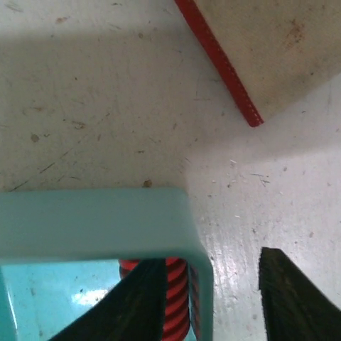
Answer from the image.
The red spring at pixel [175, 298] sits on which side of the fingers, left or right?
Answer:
Left
